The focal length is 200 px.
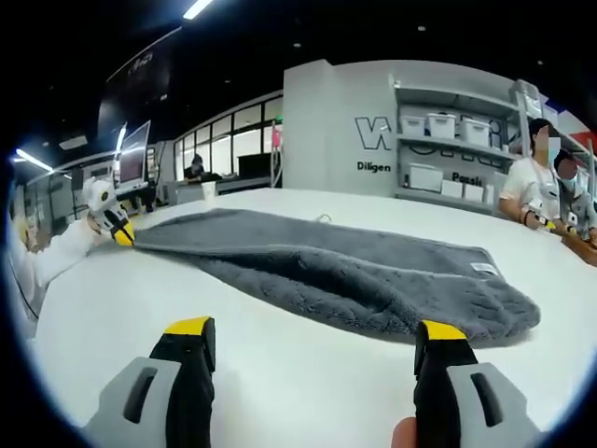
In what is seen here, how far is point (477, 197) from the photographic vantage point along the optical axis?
1.56 m

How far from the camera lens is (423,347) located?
72mm

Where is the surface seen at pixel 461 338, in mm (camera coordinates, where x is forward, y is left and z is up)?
(67, -76, -53)

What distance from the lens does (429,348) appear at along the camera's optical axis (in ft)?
0.22

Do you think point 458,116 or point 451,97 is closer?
point 451,97

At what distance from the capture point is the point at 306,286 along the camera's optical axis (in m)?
0.20

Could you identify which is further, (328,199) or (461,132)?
(461,132)

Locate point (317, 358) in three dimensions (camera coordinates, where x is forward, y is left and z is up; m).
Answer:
(0.126, -0.006, -0.094)

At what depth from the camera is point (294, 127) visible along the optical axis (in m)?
2.65

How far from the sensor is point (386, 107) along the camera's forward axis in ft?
6.83

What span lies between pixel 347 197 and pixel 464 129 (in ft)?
5.45

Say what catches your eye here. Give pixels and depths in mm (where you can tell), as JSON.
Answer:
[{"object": "towel", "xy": [354, 271], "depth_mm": 191}, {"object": "small white tag", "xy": [482, 269]}, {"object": "paper cup", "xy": [208, 190], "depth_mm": 832}]

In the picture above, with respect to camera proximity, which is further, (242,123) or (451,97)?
(242,123)

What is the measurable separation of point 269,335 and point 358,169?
8.733ft

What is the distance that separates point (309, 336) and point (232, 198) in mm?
830

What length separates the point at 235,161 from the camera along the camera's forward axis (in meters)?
4.33

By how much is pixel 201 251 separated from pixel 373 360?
27.1 cm

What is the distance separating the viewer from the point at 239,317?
0.545ft
